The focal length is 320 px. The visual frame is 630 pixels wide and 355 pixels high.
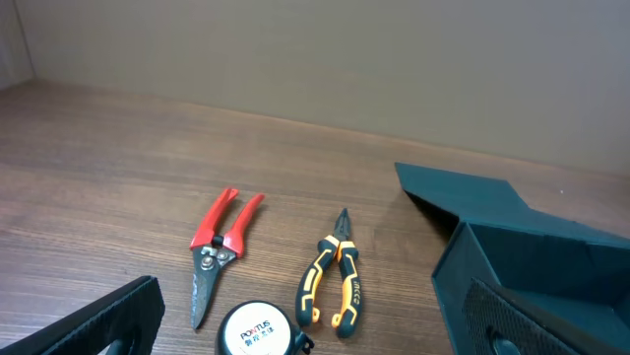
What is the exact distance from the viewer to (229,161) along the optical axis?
461 millimetres

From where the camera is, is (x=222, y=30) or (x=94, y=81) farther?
(x=94, y=81)

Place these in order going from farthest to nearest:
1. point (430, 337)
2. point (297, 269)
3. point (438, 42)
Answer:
point (438, 42) > point (297, 269) > point (430, 337)

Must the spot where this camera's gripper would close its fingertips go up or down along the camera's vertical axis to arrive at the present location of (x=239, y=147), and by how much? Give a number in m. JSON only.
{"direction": "up", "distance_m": 0.082}

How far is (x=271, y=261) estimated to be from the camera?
1.043 ft

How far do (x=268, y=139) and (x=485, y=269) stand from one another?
38.4cm

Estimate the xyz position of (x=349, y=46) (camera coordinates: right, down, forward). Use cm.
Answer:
(5.8, -22.4, 54.3)

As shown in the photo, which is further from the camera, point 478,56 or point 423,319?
point 478,56

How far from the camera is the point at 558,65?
21.26 inches

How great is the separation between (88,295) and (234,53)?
17.26 inches

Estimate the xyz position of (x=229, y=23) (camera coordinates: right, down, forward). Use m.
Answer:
(-0.144, -0.260, 0.533)

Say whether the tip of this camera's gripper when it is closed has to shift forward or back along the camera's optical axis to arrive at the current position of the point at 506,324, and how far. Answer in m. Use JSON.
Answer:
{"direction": "back", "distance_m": 0.019}

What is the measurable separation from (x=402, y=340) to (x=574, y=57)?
1.844 feet

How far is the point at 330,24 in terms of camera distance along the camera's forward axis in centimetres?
52.5

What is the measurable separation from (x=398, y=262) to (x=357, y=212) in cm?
8.6

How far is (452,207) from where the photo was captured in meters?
0.360

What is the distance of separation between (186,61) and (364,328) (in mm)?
529

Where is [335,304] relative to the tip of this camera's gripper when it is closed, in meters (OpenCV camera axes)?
(0.018, 0.079, 0.193)

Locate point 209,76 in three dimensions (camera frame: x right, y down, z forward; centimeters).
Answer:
(-19.5, -18.7, 58.4)

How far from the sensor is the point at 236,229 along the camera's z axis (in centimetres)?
32.5

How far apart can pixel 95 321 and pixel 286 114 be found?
57.0 centimetres

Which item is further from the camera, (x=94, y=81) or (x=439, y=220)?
(x=94, y=81)

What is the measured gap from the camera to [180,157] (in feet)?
1.471

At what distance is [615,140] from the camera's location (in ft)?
2.000

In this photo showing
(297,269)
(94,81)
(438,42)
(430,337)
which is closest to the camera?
(430,337)

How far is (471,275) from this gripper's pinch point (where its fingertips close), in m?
0.221

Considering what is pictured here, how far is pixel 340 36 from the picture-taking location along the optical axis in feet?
1.756
